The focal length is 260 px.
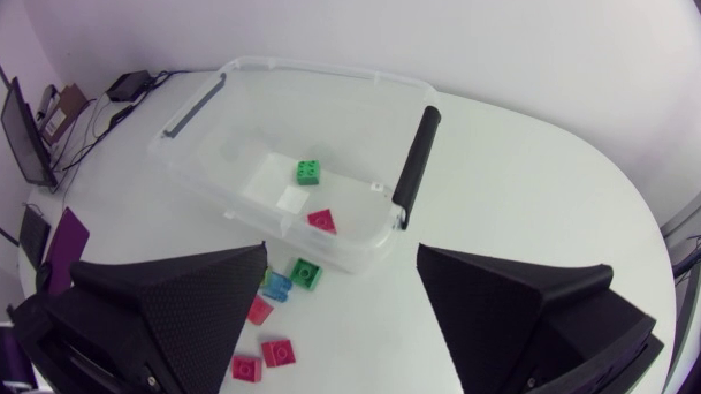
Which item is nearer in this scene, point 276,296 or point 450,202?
point 276,296

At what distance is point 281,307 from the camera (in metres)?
0.308

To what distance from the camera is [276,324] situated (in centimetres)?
29.6

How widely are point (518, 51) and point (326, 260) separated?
49.8 centimetres

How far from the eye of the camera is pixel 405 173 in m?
0.182

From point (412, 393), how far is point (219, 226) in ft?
1.181

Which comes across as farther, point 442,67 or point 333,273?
point 442,67

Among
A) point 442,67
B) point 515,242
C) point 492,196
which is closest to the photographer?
point 515,242

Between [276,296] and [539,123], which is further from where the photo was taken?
[539,123]

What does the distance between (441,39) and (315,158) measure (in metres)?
0.328

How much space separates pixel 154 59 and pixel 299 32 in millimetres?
606

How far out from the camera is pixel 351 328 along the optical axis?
0.290 meters

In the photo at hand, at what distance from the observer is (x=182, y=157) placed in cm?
27.8

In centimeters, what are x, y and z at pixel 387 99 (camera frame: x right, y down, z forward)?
(4.0, -10.5, 26.8)

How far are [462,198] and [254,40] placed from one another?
57.1cm

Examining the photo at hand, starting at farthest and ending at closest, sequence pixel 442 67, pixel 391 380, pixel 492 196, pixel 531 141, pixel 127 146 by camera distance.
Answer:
pixel 127 146 > pixel 442 67 > pixel 531 141 > pixel 492 196 > pixel 391 380

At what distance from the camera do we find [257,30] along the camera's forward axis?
0.496 meters

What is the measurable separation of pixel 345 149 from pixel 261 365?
12.17 inches

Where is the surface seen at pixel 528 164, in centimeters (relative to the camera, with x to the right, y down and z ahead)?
(32.1, -5.5, 38.9)

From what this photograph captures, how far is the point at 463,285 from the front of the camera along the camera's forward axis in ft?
0.237

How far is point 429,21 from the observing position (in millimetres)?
385

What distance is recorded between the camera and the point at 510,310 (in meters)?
0.050

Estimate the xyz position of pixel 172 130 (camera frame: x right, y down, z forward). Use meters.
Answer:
(-0.215, -0.077, 0.255)
